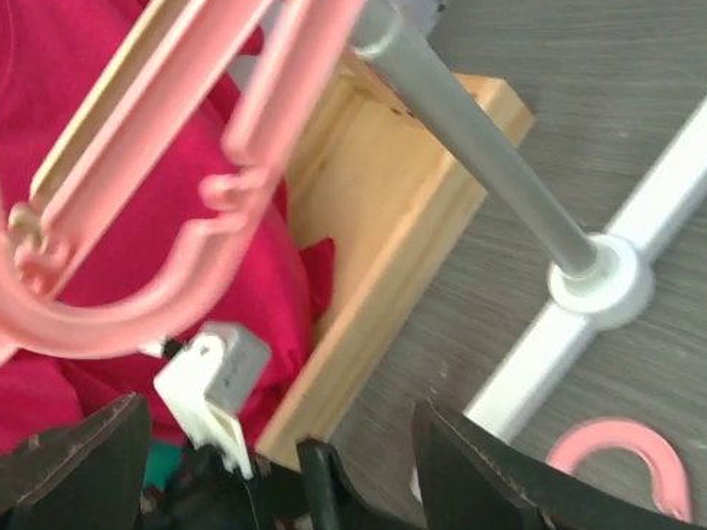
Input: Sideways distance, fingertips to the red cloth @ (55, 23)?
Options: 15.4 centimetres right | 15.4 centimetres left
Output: 15.4 centimetres left
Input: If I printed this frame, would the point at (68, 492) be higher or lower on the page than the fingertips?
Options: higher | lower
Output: lower
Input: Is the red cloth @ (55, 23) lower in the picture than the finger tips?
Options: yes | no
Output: no
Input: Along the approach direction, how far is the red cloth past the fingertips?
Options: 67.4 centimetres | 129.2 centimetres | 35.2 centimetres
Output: 35.2 centimetres
